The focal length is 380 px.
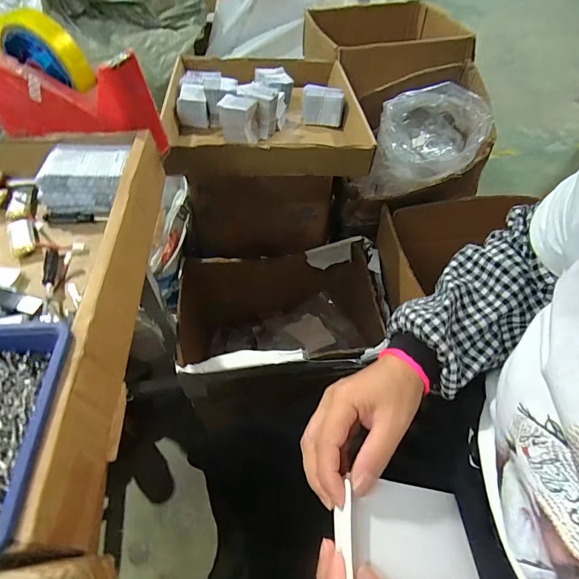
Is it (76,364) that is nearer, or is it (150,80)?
(76,364)

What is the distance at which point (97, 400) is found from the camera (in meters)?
0.236

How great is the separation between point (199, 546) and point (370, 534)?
0.745 meters

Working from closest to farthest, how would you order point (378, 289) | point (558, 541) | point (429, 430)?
point (558, 541) → point (429, 430) → point (378, 289)

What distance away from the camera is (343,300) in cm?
84.2

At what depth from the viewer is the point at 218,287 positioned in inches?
35.58

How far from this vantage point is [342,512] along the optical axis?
0.260 m

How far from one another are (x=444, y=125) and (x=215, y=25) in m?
0.943

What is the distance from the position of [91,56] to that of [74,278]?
1.127m

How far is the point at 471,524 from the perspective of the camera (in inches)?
11.56

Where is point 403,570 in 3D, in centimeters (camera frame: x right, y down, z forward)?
(7.6, 18.9, 25.4)

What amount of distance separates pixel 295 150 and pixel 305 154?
18 mm

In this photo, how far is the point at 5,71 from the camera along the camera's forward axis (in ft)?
1.219

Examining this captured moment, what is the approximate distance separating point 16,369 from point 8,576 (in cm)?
11.0

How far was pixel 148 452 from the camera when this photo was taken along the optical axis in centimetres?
94.1

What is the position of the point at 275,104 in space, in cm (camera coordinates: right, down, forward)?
(-2.6, -34.5, 71.0)

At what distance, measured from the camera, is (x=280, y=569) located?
59.3 centimetres

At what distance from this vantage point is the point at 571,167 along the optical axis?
5.641ft

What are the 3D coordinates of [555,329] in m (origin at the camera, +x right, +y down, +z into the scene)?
(0.138, 0.021, 0.197)

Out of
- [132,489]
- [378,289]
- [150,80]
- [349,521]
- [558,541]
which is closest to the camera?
[558,541]

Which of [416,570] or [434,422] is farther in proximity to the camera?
[434,422]

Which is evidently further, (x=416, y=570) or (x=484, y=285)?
(x=484, y=285)
